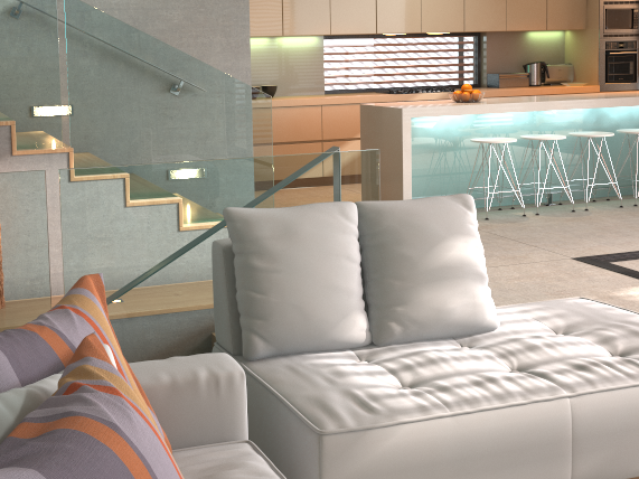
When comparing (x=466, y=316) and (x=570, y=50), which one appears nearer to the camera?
(x=466, y=316)

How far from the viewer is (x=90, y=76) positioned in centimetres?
569

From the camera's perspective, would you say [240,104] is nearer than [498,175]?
Yes

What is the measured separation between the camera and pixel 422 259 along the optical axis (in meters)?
3.47

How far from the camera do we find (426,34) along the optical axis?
36.3ft

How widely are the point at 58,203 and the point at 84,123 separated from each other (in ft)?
1.62

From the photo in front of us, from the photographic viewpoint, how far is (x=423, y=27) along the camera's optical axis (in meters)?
10.5

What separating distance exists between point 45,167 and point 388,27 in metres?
5.56

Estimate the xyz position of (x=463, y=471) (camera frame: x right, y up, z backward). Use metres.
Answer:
(0.40, -0.64, -2.86)

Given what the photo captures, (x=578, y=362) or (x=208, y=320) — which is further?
(x=208, y=320)

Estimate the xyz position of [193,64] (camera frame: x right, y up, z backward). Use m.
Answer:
(-0.77, 1.06, -5.92)

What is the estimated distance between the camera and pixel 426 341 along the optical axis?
3.50 m

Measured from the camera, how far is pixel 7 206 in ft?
11.8

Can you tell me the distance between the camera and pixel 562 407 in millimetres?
2961

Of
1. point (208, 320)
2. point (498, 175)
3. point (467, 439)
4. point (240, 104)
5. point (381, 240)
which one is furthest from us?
point (498, 175)

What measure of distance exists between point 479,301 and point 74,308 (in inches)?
65.5

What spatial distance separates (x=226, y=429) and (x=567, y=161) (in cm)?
684

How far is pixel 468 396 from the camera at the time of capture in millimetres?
2914

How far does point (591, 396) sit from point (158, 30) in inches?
196

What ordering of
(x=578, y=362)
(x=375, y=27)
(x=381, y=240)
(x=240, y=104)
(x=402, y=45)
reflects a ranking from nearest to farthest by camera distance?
(x=578, y=362), (x=381, y=240), (x=240, y=104), (x=375, y=27), (x=402, y=45)

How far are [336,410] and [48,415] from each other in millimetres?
1284

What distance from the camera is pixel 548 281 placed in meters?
5.99

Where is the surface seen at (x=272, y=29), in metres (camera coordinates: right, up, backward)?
(-0.47, 2.11, -9.82)
